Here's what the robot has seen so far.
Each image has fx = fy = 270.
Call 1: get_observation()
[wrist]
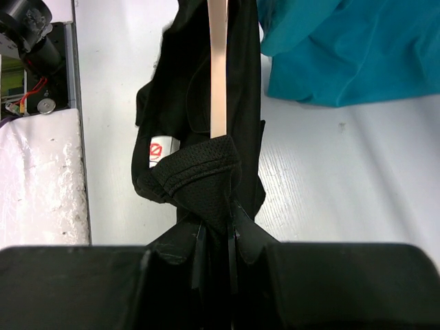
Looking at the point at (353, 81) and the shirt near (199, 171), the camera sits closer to the shirt near (199, 171).
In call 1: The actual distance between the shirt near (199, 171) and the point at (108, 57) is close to 19.4 inches.
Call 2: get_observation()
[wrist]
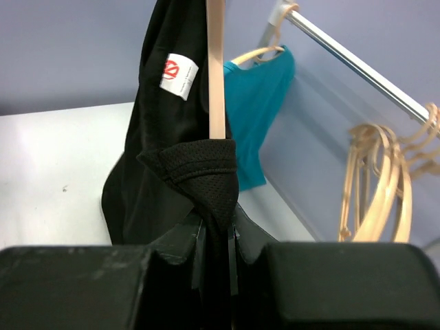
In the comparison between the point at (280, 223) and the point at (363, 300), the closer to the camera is the point at (363, 300).
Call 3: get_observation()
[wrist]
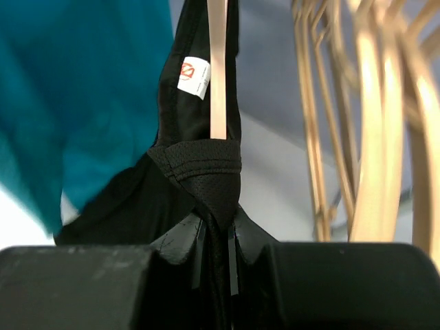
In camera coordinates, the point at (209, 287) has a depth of 3.9 inches.
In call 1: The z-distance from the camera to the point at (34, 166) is 16.9 inches.
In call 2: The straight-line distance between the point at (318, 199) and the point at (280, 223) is 5.3 inches.
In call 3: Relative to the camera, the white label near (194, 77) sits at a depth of 5.2 inches.
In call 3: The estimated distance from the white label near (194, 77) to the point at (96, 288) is 4.5 inches.
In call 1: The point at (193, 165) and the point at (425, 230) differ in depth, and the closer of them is the point at (193, 165).
